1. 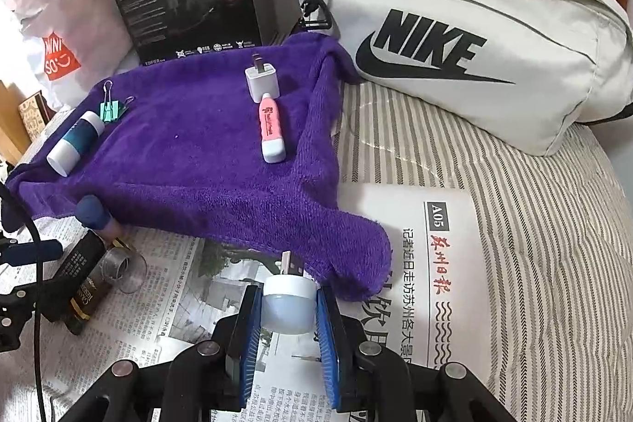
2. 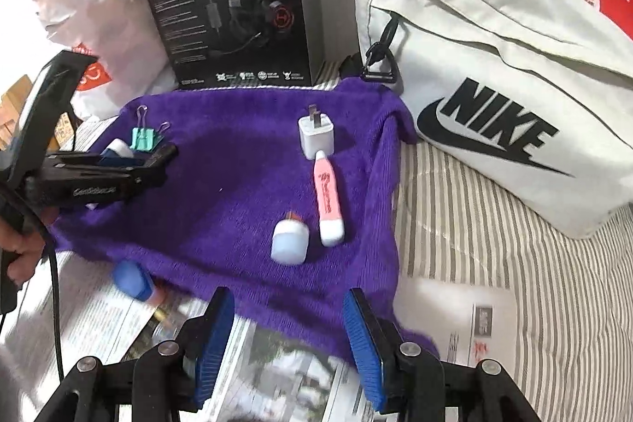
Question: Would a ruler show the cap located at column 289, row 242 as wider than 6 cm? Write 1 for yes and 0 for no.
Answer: 0

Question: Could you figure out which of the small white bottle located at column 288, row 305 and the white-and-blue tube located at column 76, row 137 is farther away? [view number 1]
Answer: the white-and-blue tube

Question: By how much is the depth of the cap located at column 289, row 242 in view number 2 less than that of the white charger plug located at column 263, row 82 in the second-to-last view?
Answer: 5.9 cm

